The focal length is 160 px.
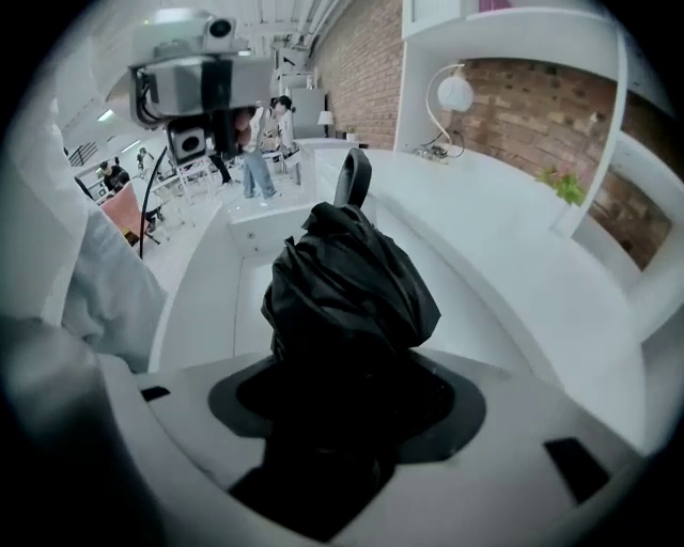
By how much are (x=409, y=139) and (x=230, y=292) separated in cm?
90.2

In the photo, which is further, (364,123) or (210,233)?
(364,123)

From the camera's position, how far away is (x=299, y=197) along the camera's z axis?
1.833 m

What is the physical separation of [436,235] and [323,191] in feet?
1.600

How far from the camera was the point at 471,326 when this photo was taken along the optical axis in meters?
0.155

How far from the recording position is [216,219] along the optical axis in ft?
0.745

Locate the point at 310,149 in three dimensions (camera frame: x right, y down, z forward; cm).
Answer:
(-28.7, -107.1, 119.6)

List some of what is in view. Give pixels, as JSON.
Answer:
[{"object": "white worktop", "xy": [513, 245]}]

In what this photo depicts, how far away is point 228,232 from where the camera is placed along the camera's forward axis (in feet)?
0.908

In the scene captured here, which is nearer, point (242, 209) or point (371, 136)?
point (371, 136)

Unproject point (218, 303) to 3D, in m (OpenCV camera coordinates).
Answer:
(-0.174, 0.044, 0.191)

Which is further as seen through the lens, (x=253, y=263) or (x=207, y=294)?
(x=253, y=263)

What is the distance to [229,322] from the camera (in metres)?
0.208

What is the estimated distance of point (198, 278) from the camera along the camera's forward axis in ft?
0.504

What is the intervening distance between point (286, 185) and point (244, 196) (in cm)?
63.1

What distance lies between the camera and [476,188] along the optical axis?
0.291 m

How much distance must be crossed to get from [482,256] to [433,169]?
0.422 metres

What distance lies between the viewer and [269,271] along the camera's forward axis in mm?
307
